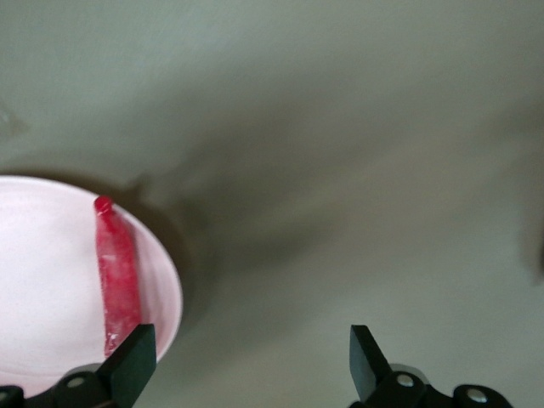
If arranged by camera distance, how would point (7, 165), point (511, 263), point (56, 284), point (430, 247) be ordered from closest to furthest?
point (7, 165)
point (56, 284)
point (430, 247)
point (511, 263)

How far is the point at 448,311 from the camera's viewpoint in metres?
0.368

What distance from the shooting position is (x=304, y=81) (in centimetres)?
24.1

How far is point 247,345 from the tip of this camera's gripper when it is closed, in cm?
17.6

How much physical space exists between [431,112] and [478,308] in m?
0.247

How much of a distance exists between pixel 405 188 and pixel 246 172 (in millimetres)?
145

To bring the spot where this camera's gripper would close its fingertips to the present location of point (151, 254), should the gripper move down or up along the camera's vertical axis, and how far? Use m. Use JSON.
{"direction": "up", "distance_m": 0.027}

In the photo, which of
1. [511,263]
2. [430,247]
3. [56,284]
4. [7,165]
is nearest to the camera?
[7,165]

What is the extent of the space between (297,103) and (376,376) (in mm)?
191

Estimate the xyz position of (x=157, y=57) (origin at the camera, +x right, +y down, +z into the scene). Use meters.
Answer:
(-0.077, -0.099, 0.215)

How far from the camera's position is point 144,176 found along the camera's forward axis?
241 mm

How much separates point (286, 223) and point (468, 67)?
196mm

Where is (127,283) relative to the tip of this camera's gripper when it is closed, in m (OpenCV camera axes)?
(-0.098, -0.006, 0.079)

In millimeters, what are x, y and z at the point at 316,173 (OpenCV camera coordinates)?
(34, -28, 271)

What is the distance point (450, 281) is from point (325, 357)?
0.158m

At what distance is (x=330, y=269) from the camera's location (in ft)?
1.019

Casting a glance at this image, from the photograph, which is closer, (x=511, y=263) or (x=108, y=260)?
(x=108, y=260)

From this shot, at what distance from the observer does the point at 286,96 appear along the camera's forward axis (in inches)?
9.55

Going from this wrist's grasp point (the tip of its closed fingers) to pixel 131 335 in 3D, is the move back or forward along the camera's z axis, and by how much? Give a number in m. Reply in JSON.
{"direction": "back", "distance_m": 0.028}

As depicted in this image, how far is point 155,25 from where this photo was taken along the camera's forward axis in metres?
0.208

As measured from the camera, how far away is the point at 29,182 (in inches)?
8.30

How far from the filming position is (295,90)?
24.2 centimetres

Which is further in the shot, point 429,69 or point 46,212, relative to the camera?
point 429,69

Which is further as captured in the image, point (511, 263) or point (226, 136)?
point (511, 263)

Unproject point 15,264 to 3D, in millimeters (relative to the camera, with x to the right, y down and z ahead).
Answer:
(-187, 41, 236)

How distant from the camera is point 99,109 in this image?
0.219 meters

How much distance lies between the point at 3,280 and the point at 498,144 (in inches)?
16.56
